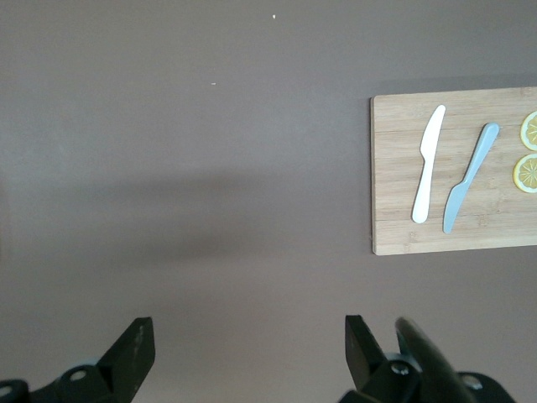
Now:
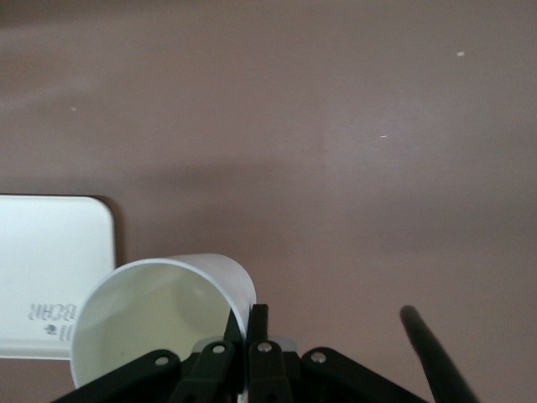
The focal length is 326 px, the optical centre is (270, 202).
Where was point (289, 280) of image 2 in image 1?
[138, 206]
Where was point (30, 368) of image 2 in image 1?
out of view
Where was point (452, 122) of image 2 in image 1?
[268, 74]
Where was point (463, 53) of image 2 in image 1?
[275, 16]
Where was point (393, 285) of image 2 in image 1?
[225, 210]
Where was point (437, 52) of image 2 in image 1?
[254, 14]
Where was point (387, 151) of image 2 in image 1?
[215, 97]
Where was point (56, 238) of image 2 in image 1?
out of view
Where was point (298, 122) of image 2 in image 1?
[140, 70]
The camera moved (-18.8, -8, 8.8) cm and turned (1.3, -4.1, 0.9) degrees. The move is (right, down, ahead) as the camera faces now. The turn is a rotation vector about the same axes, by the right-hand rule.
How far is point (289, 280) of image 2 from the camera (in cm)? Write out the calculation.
In image 1: (138, 206)
Lens distortion: small
Corrected for the turn = (138, 206) rotated by (-1.3, 4.1, -0.9) degrees = (164, 215)
Disparity in x = 164 - 289 = -125 px
Pixels from centre = 164 - 270 = -106 px
Depth = (focal length * move right - pixels from centre * move ahead) / disparity = (326 * (-18.8) - (-106) * 8.8) / (-125) = (-6128.8 - (-932.8)) / (-125) = -5196 / (-125) = 41.6 cm
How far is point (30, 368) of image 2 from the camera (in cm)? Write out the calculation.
In image 1: out of view, so can't triangulate
Depth ≈ 44.5 cm
